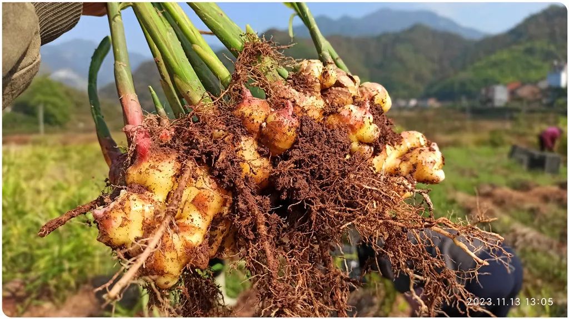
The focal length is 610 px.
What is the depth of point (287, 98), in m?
0.48
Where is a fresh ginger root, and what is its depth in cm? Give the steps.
Location: (253, 165)
Edges: (99, 237), (389, 105)
Size in the image = √((389 - 99)² + (237 - 105)²) = 319 px
Real size ≈ 24.1 cm
Distance = focal length · real size / size in the image = 610 · 24.1 / 319 = 46.1 cm
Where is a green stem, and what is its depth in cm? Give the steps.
Location: (96, 105)
Edges: (100, 41), (109, 166)
Size in the image = √((109 - 100)² + (166 - 41)²) = 125 px
Real size ≈ 10.7 cm
Distance = focal length · real size / size in the image = 610 · 10.7 / 125 = 52.2 cm
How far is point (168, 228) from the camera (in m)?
0.43
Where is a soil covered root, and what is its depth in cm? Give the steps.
Location: (274, 198)
Edges: (93, 212), (496, 236)
Size in the image = √((496 - 93)² + (236 - 212)²) = 404 px
Real size ≈ 31.0 cm
Distance = focal length · real size / size in the image = 610 · 31.0 / 404 = 46.8 cm
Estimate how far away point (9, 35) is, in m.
0.41
